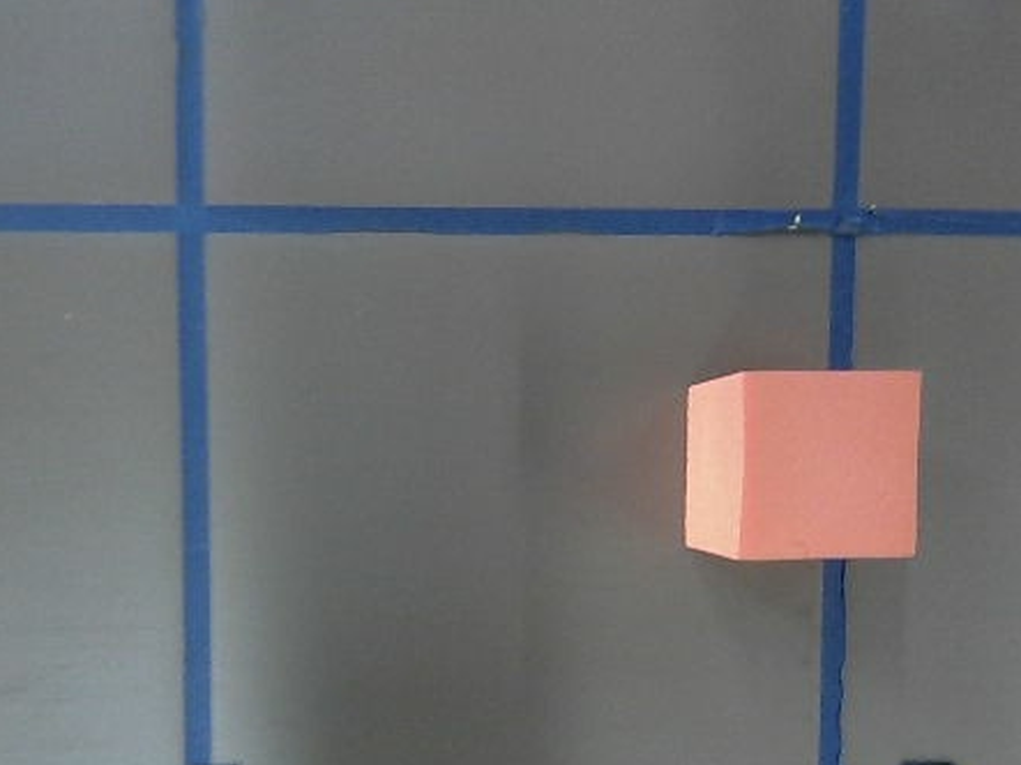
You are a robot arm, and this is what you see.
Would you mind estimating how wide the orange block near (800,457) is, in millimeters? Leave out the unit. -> 79
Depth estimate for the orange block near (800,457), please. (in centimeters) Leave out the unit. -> 34.8
